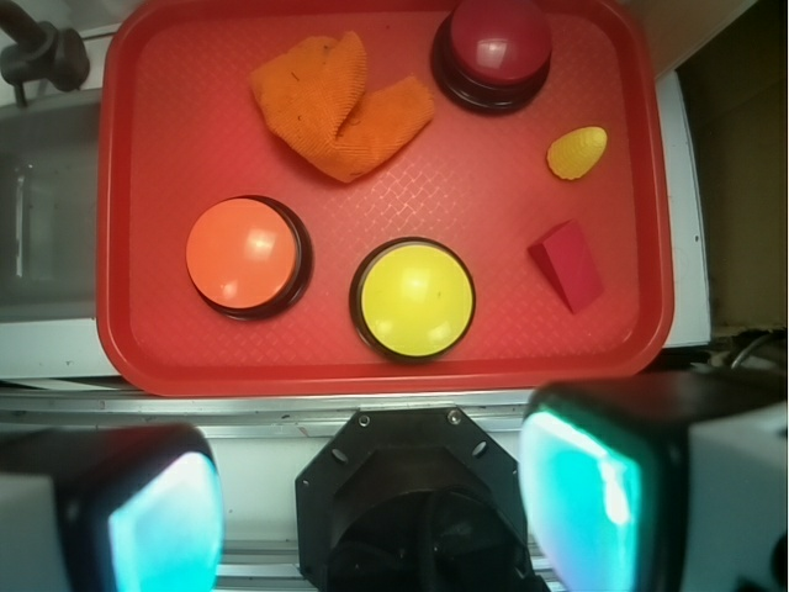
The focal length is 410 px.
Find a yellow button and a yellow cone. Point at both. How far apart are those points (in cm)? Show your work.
Yellow button: at (412, 299), depth ≈ 25.2 cm
Yellow cone: at (576, 152), depth ≈ 27.1 cm
Offset in the image plane ≈ 15.3 cm
Depth offset = 27.1 - 25.2 = 1.9 cm
Straight-line distance = √(offset in the image plane² + depth offset²) = √(15.3² + 1.9²) = 15.4 cm
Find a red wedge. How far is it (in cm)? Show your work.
Pixel: (568, 265)
Opposite edges: (550, 282), (589, 252)
Apparent size = √((589 - 550)² + (282 - 252)²) = 49 px
Real size ≈ 3.5 cm
Distance = focal length · real size / apparent size = 410 · 3.5 / 49 = 29.3 cm
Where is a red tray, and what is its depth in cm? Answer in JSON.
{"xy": [310, 381], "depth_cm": 27.0}
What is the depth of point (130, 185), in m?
0.283
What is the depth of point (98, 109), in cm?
28.6
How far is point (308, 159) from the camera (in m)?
0.258
